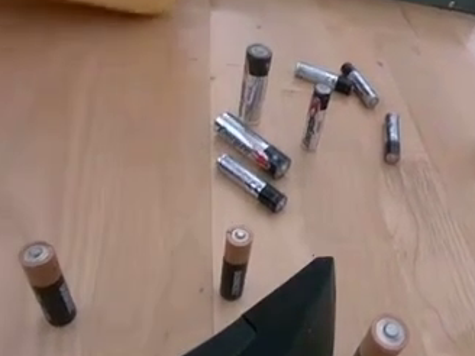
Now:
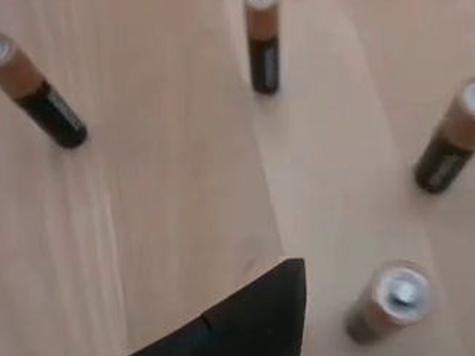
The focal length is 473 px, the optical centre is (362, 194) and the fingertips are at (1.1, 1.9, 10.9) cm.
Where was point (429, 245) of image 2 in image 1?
out of view
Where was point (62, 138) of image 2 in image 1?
[56, 318]
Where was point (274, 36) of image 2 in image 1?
[244, 263]
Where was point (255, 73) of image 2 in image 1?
[224, 285]
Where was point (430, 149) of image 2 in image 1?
out of view
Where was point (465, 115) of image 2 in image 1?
[375, 343]
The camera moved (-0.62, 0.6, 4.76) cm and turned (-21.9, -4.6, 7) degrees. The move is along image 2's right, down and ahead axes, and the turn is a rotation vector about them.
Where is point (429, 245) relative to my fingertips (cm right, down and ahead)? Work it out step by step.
In image 1: out of view, so can't triangulate
Depth ~ 15.3 cm
Right of the camera = (x - centre x) * depth / focal length = (429 - 362) * 15.3 / 473 = 2.2 cm
Down from the camera = (y - centre y) * depth / focal length = (245 - 194) * 15.3 / 473 = 1.6 cm
Offset = (right, down, depth) - fingertips = (2.2, 1.6, 15.3) - (1.1, 1.9, 10.9) = (1.1, -0.3, 4.4) cm
Would closing now pinch that exact spot? no
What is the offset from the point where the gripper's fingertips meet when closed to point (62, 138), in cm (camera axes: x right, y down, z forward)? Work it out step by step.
In image 1: (56, 318)
Lens distortion: small
Without the rotation = (56, 318) rotated by (21.9, 4.6, -7) degrees = (123, 164)
Parallax in x = 123 - 62 = 61 px
Pixels from centre = 123 - 362 = -239 px
Depth = (focal length * move right - pixels from centre * move ahead) / parallax = (473 * (-0.62) - (-239) * 4.76) / 61 = (-293.26 - (-1137.64)) / 61 = 844.38 / 61 = 13.8 cm
Right of the camera = (x - centre x) * depth / focal length = (62 - 362) * 13.8 / 473 = -8.8 cm
Down from the camera = (y - centre y) * depth / focal length = (138 - 194) * 13.8 / 473 = -1.6 cm
Offset = (right, down, depth) - fingertips = (-8.8, -1.6, 13.8) - (1.1, 1.9, 10.9) = (-9.9, -3.5, 2.9) cm
Would closing now pinch that exact spot? no
